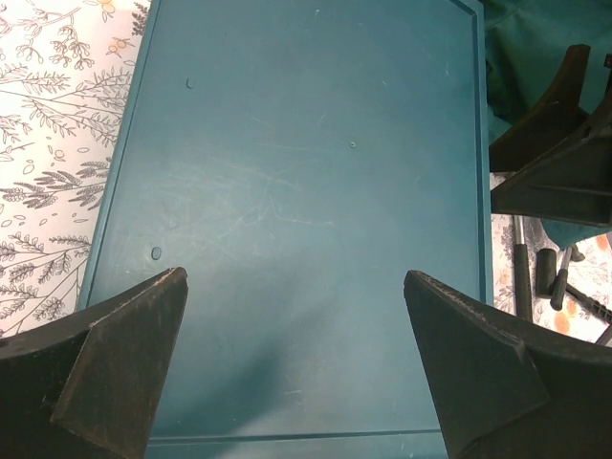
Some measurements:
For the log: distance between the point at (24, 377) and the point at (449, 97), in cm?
27.8 cm
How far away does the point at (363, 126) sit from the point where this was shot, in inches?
8.6 in
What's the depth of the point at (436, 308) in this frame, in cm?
11.7 cm
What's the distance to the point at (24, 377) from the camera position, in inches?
2.5 in
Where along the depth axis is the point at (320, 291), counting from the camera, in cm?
18.3 cm
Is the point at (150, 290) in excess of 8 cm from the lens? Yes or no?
yes
